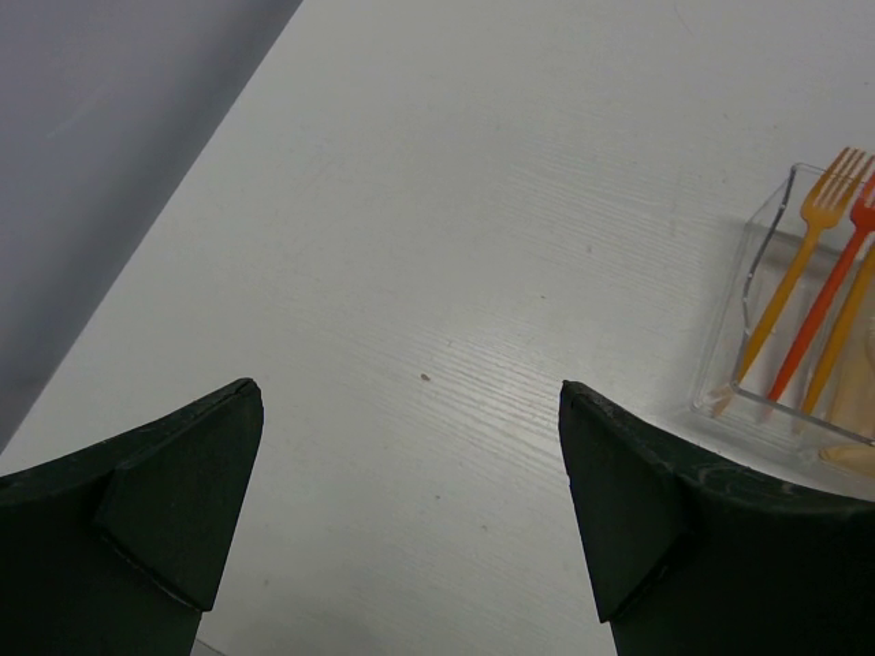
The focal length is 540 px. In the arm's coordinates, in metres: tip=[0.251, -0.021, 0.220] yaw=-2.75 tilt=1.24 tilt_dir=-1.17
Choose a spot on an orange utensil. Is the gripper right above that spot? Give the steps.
Orange utensil: pixel (864, 212)
Where the gripper would land: (425, 473)
Gap right in the image ≈ 0.265 m
Gap up in the image ≈ 0.145 m
Image right, in the arm's axes = (cos(yaw), sin(yaw)) = (cos(-2.75), sin(-2.75)) = (-0.924, -0.382)
Image up, in the arm's axes = (-sin(yaw), cos(yaw)) = (0.382, -0.924)
Move = gap right × image right + gap up × image up = 0.265 × (-0.924, -0.382) + 0.145 × (0.382, -0.924) = (-0.189, -0.235) m
New position = tip + move = (0.251, -0.021) + (-0.189, -0.235) = (0.062, -0.256) m
Distance to move = √((-0.189)² + (-0.235)²) = 0.302 m
Lined up (within 0.02 m)? 0.302 ≥ 0.02, so no
